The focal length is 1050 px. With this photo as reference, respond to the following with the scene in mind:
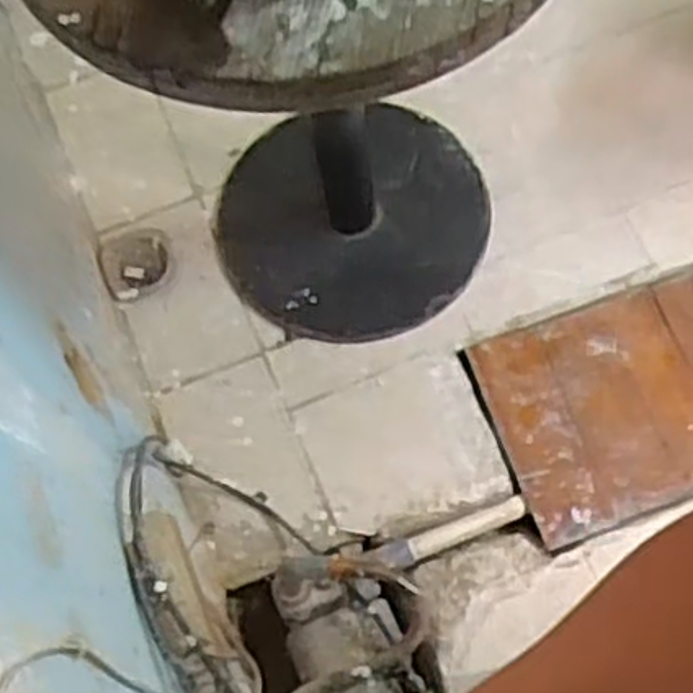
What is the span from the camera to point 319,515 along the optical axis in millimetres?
1484

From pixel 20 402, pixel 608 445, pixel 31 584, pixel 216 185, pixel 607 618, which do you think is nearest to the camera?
pixel 607 618

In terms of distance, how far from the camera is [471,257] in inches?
64.11

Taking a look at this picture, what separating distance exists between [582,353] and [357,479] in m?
0.383

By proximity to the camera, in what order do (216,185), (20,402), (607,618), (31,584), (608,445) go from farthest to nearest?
(216,185) → (608,445) → (20,402) → (31,584) → (607,618)

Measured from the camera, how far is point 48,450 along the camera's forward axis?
92.0 cm

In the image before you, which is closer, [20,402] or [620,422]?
[20,402]

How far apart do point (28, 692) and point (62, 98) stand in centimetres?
136.4

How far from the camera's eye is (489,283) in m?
1.599

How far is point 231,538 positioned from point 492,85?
0.837m

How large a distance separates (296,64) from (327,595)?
74.7 centimetres

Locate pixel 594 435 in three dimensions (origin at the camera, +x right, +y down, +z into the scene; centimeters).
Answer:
(35.8, 12.9, 149.1)

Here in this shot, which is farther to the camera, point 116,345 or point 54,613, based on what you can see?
point 116,345

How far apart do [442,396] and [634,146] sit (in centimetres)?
52.9

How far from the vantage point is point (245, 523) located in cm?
148.5

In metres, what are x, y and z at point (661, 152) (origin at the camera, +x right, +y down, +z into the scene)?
(0.504, -0.309, 1.664)

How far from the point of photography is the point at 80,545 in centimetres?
91.3

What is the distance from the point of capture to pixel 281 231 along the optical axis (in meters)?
1.665

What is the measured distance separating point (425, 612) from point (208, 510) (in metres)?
0.340

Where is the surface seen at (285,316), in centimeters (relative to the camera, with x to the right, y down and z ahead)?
(-9.1, -4.4, 161.0)

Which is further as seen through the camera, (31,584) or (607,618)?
(31,584)

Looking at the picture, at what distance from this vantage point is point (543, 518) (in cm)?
146.0

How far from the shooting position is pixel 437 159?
1.662m
